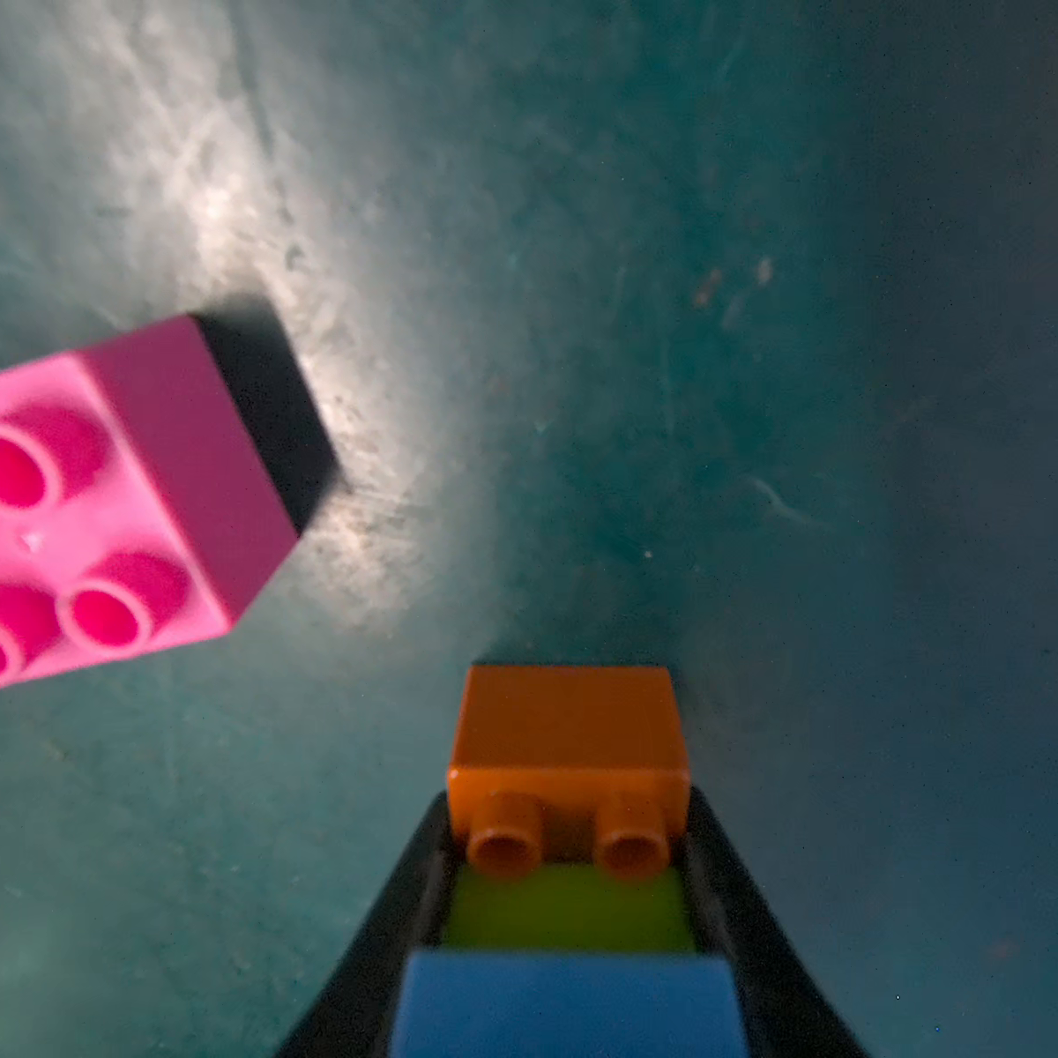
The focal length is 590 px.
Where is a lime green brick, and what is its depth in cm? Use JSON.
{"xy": [568, 912], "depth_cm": 7.1}
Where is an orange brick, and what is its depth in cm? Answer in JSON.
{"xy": [563, 733], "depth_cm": 7.9}
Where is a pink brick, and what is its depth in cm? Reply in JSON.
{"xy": [74, 495], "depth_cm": 5.9}
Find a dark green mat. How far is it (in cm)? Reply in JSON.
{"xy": [988, 366], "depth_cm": 7.4}
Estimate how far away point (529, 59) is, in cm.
6.2
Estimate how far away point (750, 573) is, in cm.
8.6
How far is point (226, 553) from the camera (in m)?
0.069
